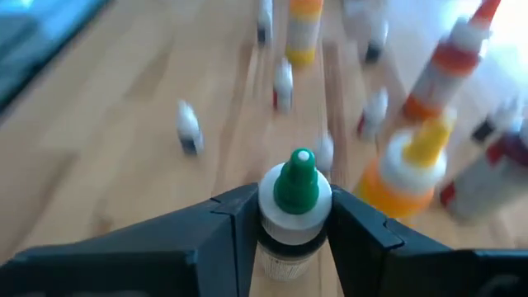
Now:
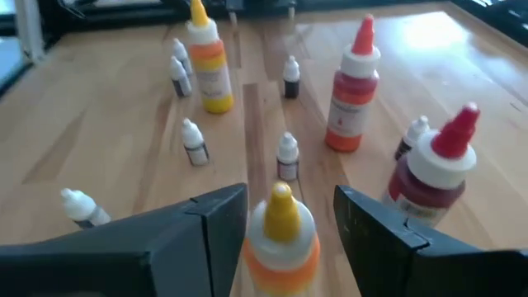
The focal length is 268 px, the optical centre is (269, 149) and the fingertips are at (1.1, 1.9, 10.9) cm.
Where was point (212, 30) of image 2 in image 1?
out of view
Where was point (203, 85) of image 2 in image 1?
[292, 36]
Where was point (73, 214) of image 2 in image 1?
[183, 129]
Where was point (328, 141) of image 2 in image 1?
[407, 109]
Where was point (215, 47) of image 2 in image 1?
[318, 2]
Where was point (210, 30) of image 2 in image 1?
out of view
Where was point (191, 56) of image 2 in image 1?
[286, 8]
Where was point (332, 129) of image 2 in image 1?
[416, 98]
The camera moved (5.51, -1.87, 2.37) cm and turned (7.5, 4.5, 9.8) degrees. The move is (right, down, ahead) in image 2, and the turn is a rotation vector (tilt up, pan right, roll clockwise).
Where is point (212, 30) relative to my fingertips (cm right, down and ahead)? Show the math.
Match in image 1: out of view, so can't triangulate
Estimated depth ≈ 25.2 cm
Right of the camera = (x − centre x) × depth / focal length = (212 − 269) × 25.2 / 268 = -5.4 cm
Down from the camera = (y − centre y) × depth / focal length = (30 − 149) × 25.2 / 268 = -11.2 cm
From the fingertips = (right, down, depth) − fingertips = (-5.4, -11.2, 25.2) − (1.1, 1.9, 10.9) = (-6.5, -13.1, 14.3) cm
Between the fingers? no
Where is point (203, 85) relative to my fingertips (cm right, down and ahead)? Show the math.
Match in image 1: (292, 36)
Lens distortion: small
Without the rotation = (292, 36) rotated by (-7.5, -4.5, -9.8) degrees = (255, 75)
Shift in x = 255 − 203 = 52 px
Pixels from centre = 255 − 269 = -14 px
Depth = (focal length × move right − pixels from centre × move ahead) / shift = (268 × 5.51 − (-14) × 2.37) / 52 = (1476.68 − (-33.18)) / 52 = 1509.86 / 52 = 29.0 cm
Right of the camera = (x − centre x) × depth / focal length = (203 − 269) × 29.0 / 268 = -7.1 cm
Down from the camera = (y − centre y) × depth / focal length = (85 − 149) × 29.0 / 268 = -6.9 cm
From the fingertips = (right, down, depth) − fingertips = (-7.1, -6.9, 29.0) − (1.1, 1.9, 10.9) = (-8.2, -8.8, 18.1) cm
Between the fingers? no
